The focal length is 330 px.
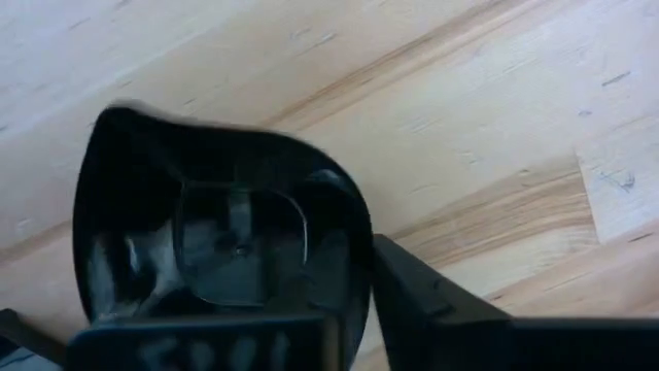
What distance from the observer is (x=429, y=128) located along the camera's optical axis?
111 millimetres

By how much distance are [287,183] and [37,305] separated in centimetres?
10.7

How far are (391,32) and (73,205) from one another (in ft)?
0.38

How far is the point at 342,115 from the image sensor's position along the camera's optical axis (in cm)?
10.8

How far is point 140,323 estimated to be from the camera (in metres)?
0.04

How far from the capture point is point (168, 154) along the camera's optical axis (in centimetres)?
9.8

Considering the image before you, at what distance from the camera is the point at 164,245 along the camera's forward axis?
108 millimetres

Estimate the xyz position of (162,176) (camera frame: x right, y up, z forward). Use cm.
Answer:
(-5.2, 0.4, 10.2)

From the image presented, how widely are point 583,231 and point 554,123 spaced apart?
0.149ft

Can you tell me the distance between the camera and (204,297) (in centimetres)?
11.2

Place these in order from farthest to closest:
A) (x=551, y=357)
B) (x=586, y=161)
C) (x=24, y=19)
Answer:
1. (x=586, y=161)
2. (x=24, y=19)
3. (x=551, y=357)

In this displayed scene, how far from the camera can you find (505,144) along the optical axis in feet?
0.37

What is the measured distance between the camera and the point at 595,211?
0.406 feet

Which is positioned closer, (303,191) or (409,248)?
(303,191)

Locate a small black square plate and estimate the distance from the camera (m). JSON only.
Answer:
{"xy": [228, 227], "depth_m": 0.108}

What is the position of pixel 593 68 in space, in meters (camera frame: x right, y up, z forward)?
(0.086, 0.039, 0.108)

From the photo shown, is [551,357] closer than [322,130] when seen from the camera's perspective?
Yes

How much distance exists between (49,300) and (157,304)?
0.170 feet
